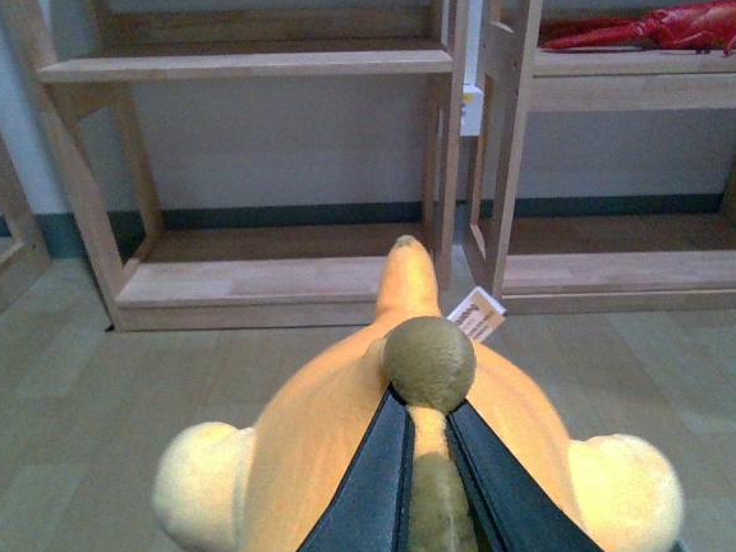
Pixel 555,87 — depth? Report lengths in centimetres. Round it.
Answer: approx. 83 cm
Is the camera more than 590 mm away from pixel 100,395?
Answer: yes
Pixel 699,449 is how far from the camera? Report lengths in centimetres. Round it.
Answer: approx. 75 cm
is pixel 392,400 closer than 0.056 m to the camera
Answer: no
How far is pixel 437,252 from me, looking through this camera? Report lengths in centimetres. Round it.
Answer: approx. 102 cm
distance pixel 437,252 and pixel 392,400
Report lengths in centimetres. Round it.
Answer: approx. 94 cm
